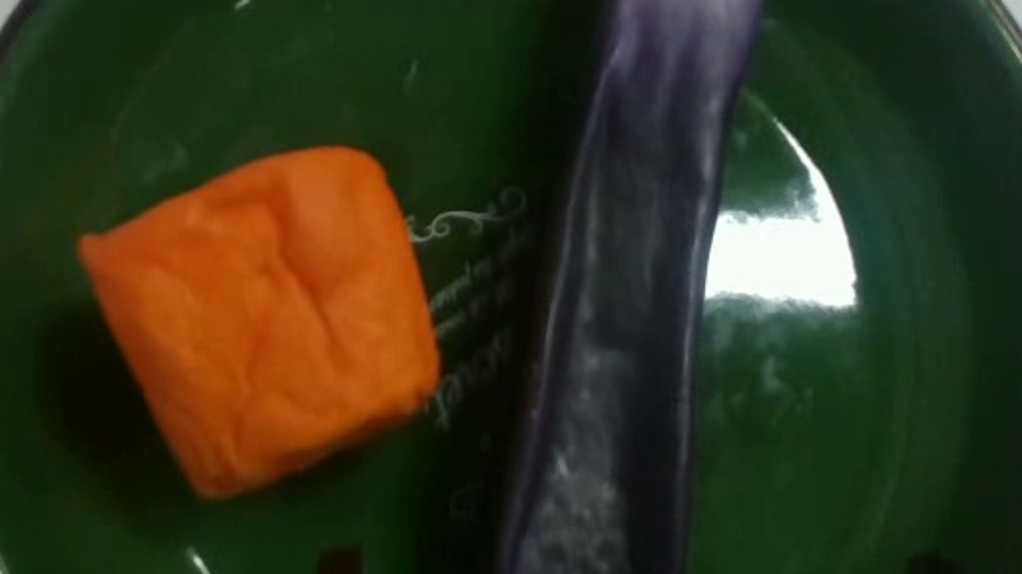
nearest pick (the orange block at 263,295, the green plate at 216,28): The orange block.
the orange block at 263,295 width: 1.9 in.
